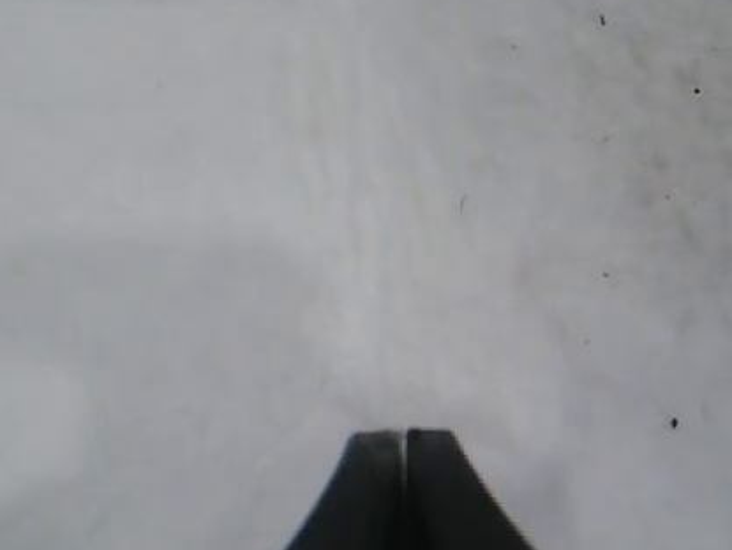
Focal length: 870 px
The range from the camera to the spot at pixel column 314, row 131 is 27.6 cm.
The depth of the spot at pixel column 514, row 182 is 29.1 cm.
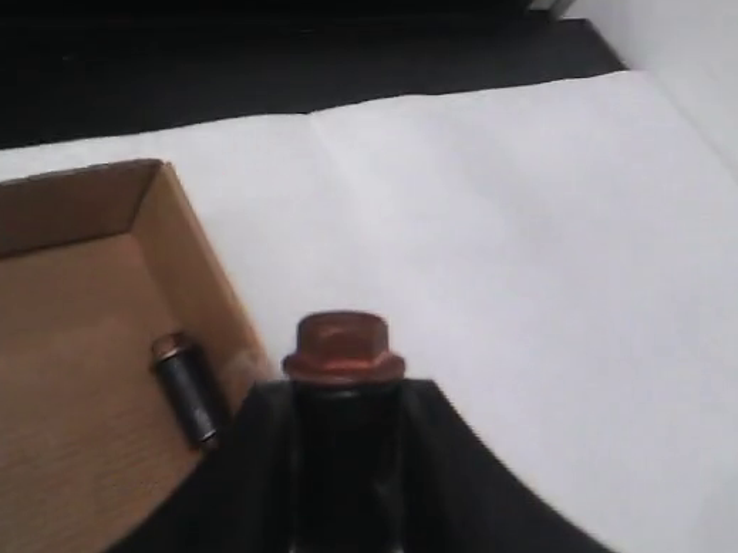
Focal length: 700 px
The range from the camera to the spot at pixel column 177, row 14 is 36.7 cm.
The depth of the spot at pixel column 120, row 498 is 23.7 cm.
